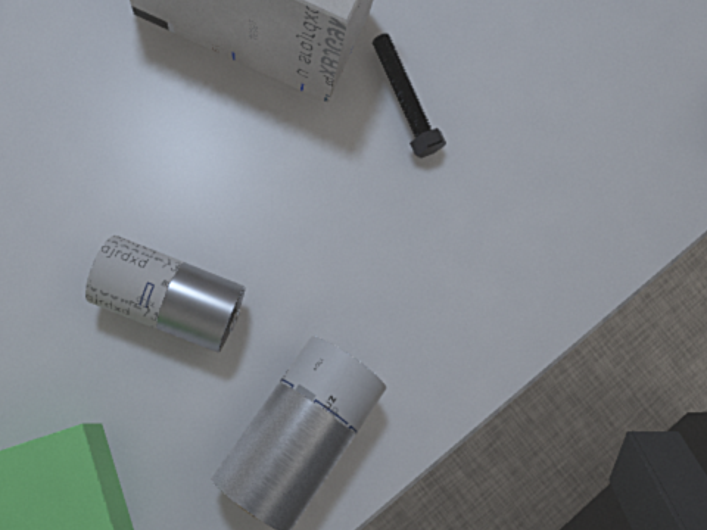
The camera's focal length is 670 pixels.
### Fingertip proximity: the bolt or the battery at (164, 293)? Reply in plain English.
When the bolt and the battery at (164, 293) are compared by distance to the fingertips, the closer is the battery.

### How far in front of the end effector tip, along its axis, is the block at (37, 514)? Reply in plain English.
Projected onto the approach axis, the distance from the fingertips to the block at (37, 514) comes to 66 mm.

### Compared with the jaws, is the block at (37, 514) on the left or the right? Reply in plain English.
Horizontally, the block at (37, 514) is offset from the gripper to the left.

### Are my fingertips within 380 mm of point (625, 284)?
yes

